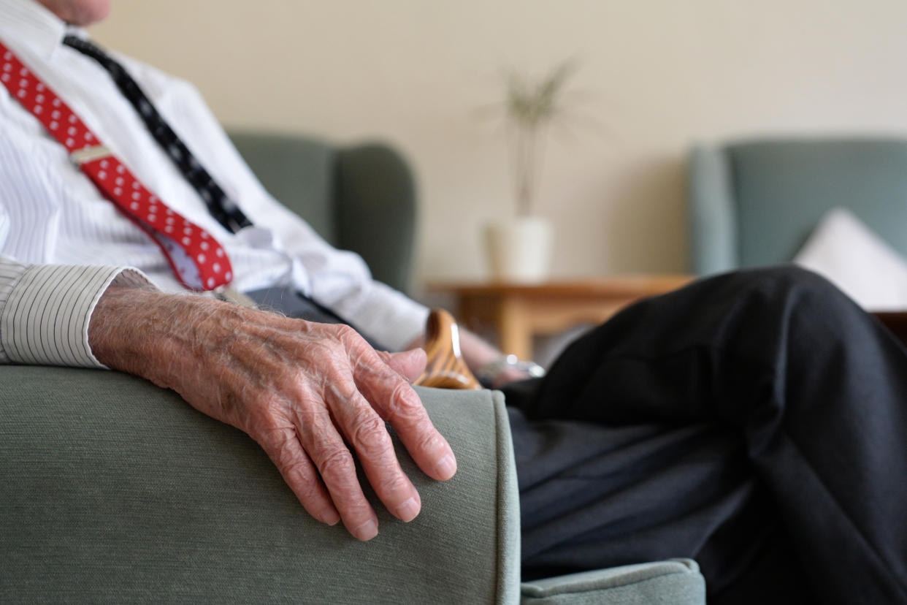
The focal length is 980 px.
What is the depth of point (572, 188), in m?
2.485
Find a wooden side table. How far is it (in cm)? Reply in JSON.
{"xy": [549, 304], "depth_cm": 208.9}
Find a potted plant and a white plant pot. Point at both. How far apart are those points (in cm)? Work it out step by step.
Potted plant: at (527, 153), depth ≈ 245.4 cm
White plant pot: at (520, 250), depth ≈ 219.7 cm
Offset across the image ≈ 25.6 cm
Depth offset = 245.4 − 219.7 = 25.7 cm
Straight-line distance = √(offset across the image² + depth offset²) = √(25.6² + 25.7²) = 36.3 cm
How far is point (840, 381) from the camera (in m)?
1.019
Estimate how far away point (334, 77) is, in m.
2.403
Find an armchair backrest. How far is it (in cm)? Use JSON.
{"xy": [342, 194], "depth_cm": 200.2}
